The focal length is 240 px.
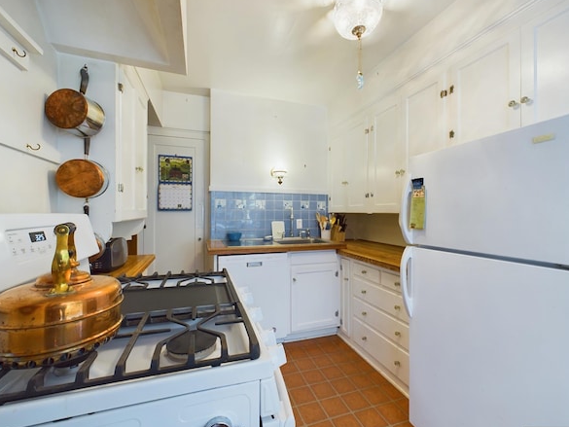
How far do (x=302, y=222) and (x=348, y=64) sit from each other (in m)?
1.68

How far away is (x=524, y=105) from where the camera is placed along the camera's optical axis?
45.6 inches

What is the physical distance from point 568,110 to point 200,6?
1991mm

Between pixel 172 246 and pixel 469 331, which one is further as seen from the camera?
pixel 172 246

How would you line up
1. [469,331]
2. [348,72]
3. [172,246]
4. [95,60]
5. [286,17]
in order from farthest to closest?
1. [172,246]
2. [348,72]
3. [286,17]
4. [95,60]
5. [469,331]

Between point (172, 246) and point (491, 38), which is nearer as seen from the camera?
point (491, 38)

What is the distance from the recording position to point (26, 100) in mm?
938

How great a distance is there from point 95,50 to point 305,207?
229cm

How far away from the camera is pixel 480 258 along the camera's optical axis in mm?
970

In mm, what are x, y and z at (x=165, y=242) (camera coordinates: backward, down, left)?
(-2683, 322, 1309)

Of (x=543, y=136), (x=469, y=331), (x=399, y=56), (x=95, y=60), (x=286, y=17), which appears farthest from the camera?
(x=399, y=56)

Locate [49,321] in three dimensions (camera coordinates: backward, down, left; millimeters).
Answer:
(-425, 188, 411)

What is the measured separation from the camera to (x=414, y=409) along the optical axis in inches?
50.8

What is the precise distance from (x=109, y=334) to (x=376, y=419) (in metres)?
1.60

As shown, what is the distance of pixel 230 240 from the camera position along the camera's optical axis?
256cm

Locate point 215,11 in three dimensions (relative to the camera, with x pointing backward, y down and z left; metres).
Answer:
(-1.57, -1.31, 0.45)

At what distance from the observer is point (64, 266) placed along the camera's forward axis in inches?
18.6

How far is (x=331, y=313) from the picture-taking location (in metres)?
2.37

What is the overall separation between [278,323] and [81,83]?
216 cm

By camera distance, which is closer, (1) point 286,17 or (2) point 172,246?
(1) point 286,17

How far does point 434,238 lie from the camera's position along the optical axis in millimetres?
1168

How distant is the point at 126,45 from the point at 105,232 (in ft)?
3.08

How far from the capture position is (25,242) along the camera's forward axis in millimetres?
693
